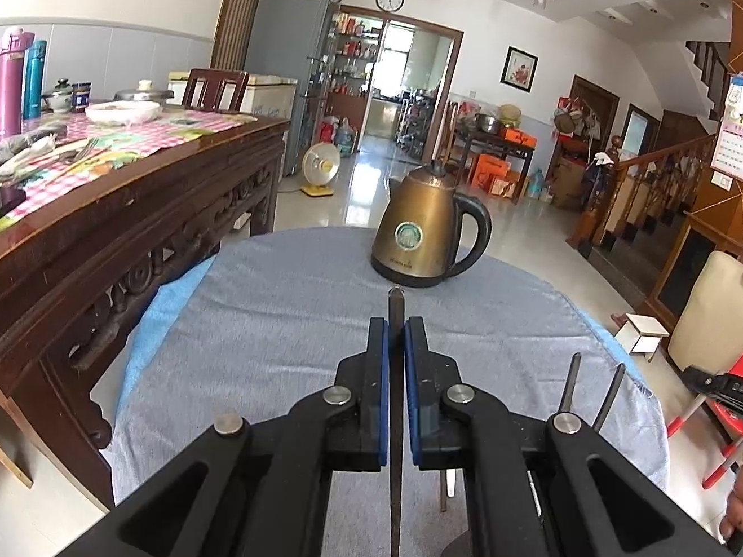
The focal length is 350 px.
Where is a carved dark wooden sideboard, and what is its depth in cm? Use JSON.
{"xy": [109, 212], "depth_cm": 29.1}
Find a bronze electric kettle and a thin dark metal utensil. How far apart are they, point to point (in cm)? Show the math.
Bronze electric kettle: at (425, 235), depth ≈ 63.1 cm
Thin dark metal utensil: at (395, 472), depth ≈ 11.3 cm
Offset across the image ≈ 11.5 cm
Depth offset = 63.1 - 11.3 = 51.8 cm
Total distance = √(offset across the image² + depth offset²) = √(11.5² + 51.8²) = 53.1 cm
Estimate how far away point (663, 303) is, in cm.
187.2
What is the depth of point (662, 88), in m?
4.034
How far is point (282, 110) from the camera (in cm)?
227.5
